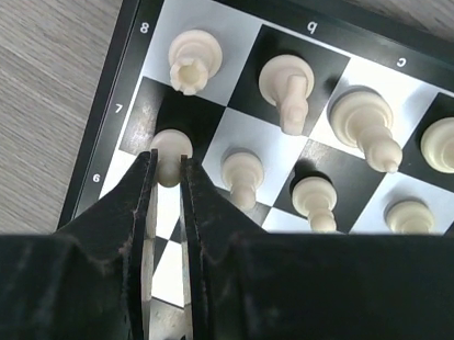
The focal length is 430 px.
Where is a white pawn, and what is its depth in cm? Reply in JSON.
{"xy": [171, 145], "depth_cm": 15.1}
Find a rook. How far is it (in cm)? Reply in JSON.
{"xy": [194, 60], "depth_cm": 12.1}
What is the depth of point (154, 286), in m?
0.186
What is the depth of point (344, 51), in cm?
13.9
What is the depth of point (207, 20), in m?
0.141
